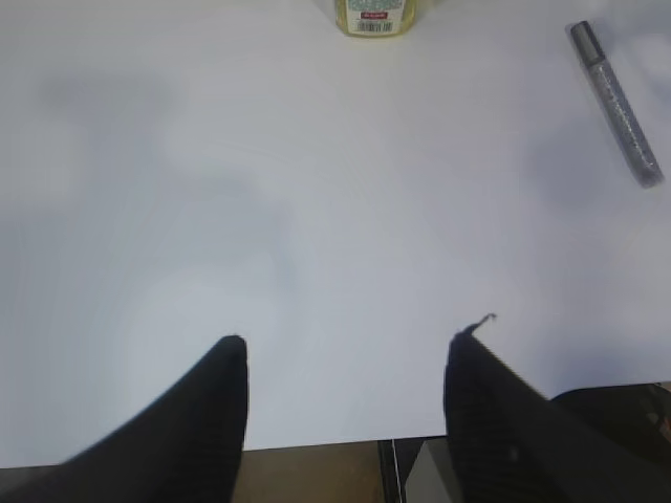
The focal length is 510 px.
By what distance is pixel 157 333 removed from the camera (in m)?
0.377

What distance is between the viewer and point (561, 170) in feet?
1.249

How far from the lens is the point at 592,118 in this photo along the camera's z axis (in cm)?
38.4

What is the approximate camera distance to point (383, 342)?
0.372 m

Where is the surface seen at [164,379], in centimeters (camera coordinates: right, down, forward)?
(-12.4, 10.5, 37.4)

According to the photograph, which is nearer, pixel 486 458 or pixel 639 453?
pixel 486 458

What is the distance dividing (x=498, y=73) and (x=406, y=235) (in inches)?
5.52

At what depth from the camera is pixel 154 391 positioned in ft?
1.225

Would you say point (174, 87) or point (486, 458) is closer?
point (486, 458)

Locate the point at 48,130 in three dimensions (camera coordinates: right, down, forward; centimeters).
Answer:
(-21.9, -7.9, 39.6)

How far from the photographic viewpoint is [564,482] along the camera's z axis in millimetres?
65

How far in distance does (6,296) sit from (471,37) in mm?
396

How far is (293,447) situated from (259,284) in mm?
137

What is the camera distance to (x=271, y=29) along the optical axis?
1.305 feet

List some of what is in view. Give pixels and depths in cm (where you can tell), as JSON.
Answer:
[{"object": "yellow bottle", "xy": [374, 16]}, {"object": "silver glitter glue tube", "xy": [615, 103], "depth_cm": 37.5}]

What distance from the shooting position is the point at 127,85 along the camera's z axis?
39.7cm

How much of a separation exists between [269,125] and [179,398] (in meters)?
0.322
